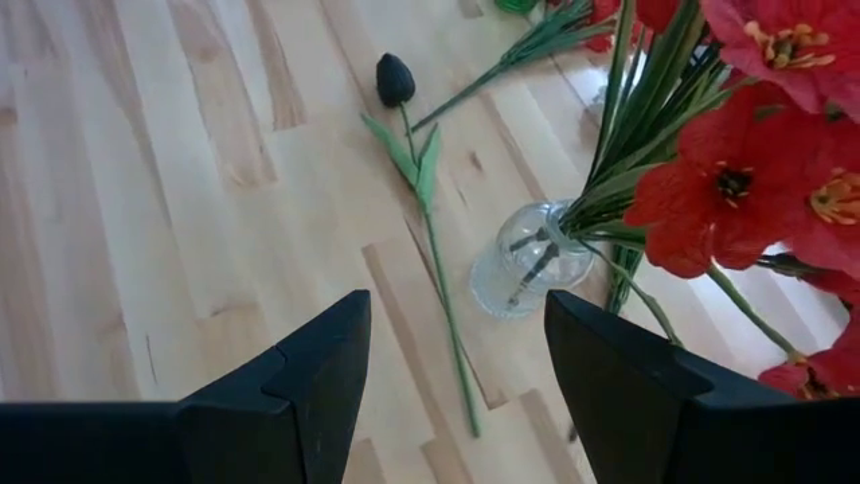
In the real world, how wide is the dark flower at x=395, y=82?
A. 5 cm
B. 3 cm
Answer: B.
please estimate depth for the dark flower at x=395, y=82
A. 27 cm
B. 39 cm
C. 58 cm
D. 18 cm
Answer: B.
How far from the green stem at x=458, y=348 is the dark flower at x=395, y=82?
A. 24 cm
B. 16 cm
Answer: A.
